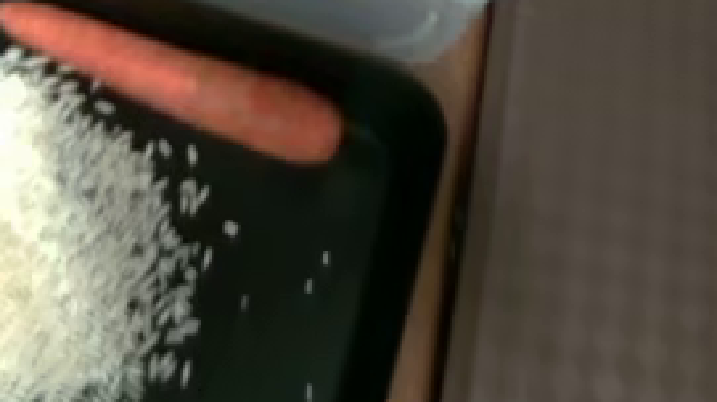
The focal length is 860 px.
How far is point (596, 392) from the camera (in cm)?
33.0
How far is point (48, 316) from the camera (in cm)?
29.3
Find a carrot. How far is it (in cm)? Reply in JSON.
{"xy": [244, 104], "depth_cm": 31.5}
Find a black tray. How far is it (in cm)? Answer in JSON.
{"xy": [313, 334], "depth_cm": 31.4}
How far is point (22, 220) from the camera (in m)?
0.303
